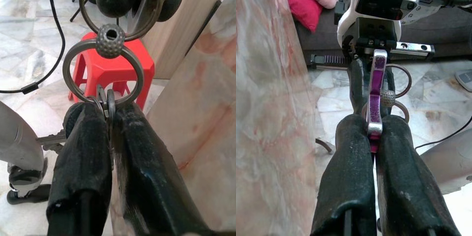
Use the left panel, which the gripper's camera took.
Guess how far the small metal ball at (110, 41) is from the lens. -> about 7.0 cm
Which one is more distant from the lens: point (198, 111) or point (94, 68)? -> point (94, 68)
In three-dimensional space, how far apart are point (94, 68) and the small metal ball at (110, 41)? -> about 64.8 cm
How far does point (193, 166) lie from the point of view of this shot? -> about 26.3 cm
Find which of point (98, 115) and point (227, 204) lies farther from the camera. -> point (227, 204)
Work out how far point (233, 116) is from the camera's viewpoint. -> about 21.4 cm
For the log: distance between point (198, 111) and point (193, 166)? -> about 7.2 cm
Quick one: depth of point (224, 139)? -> about 22.2 cm
